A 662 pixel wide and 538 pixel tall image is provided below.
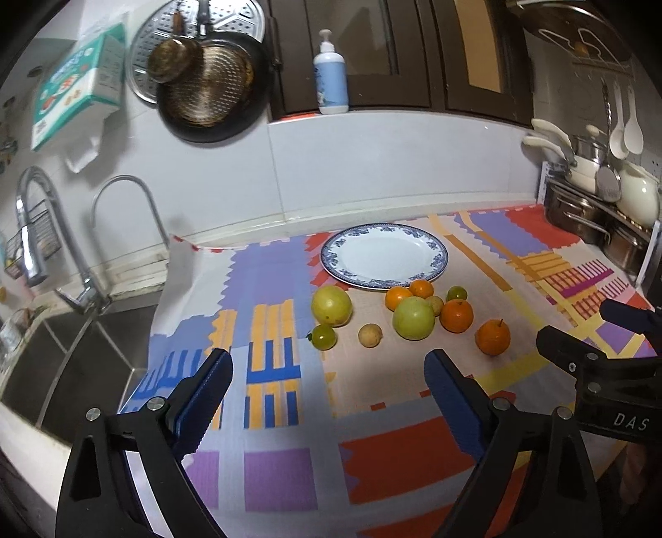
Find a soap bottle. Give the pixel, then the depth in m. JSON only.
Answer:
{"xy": [330, 75], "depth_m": 0.357}

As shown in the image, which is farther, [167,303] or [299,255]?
[299,255]

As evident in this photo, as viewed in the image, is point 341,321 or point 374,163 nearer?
point 341,321

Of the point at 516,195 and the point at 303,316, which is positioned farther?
the point at 516,195

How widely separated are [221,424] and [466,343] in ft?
0.929

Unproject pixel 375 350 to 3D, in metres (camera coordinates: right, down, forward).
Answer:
(0.053, 0.077, 0.274)

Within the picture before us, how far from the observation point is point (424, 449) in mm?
173

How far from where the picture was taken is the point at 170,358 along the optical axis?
0.287 m

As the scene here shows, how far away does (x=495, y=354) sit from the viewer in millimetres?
229

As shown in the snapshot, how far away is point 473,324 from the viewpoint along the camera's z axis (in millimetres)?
281

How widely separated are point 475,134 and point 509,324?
442 mm

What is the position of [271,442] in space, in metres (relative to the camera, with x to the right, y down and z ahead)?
(-0.052, 0.147, 0.195)

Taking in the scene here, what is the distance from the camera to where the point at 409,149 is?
455 millimetres

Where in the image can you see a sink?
[50,364]

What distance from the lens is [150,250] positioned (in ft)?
1.595

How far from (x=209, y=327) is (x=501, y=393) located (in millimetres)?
377

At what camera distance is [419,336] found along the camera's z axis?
0.265 metres

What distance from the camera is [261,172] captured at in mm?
447

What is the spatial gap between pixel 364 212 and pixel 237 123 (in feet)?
1.009
